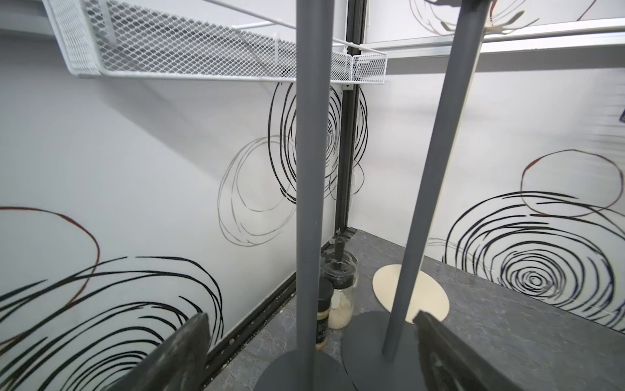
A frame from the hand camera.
Input: Looking at the wrist camera feed, what's the up/down separation between the pole at (463, 65) and the gripper's pointing line?
Output: up by 0.097 metres
Input: How far to the side of the end effector does the pole at (463, 65) lie?
Output: right by 0.122 metres
Input: How far does the arm still need to advance before the fingertips are even with the pole at (463, 65)?
Output: about 0.138 metres
